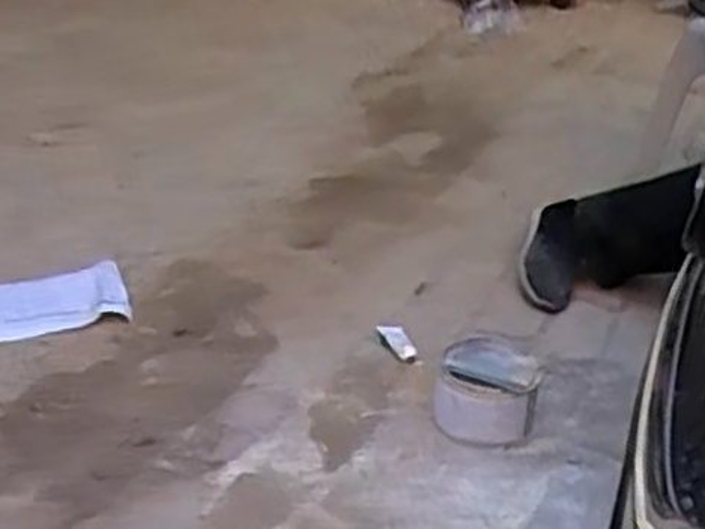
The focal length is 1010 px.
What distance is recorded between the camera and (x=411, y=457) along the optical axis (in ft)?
4.764

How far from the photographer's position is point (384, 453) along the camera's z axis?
145.7 centimetres

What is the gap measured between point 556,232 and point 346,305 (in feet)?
1.314

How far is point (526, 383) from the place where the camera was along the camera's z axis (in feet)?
4.735

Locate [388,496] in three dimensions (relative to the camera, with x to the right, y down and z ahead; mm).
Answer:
(50, 323, 1400)

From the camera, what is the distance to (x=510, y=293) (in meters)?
1.786

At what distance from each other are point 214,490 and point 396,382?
33.7 centimetres

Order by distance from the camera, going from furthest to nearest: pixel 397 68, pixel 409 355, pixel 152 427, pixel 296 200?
pixel 397 68 → pixel 296 200 → pixel 409 355 → pixel 152 427

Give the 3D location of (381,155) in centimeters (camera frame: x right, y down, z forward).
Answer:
(6.7, -25.4, 235.1)

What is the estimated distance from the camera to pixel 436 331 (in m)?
1.771

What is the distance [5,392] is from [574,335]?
939mm

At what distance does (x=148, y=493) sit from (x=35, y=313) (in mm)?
523

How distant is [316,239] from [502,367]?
2.626 ft

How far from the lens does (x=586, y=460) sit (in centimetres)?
146.5

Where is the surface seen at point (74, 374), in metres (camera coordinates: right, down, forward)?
(-0.449, 0.178, 1.613)

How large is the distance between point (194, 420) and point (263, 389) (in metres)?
0.124

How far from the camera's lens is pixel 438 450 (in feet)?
4.800

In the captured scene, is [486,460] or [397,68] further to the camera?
[397,68]

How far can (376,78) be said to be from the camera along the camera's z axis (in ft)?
9.123

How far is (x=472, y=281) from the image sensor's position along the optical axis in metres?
1.823

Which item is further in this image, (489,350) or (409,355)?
(409,355)

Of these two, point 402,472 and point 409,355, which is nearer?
point 402,472

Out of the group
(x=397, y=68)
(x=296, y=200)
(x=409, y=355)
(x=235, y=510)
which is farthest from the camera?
(x=397, y=68)
